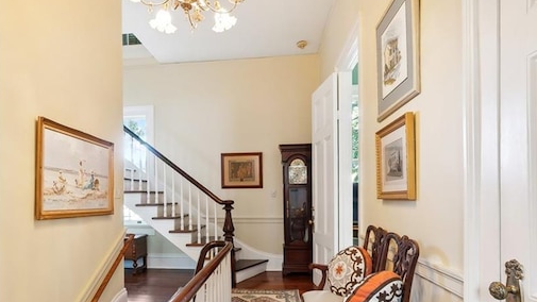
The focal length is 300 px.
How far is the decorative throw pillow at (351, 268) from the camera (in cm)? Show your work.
Endpoints: (329, 289), (367, 251)
Actual size ≈ 36.2 cm
Apparent size = sqrt((367 - 329)^2 + (289 - 251)^2) = 54 px
Depth = focal length * actual size / apparent size = 300 * 36.2 / 54 = 201.1 cm
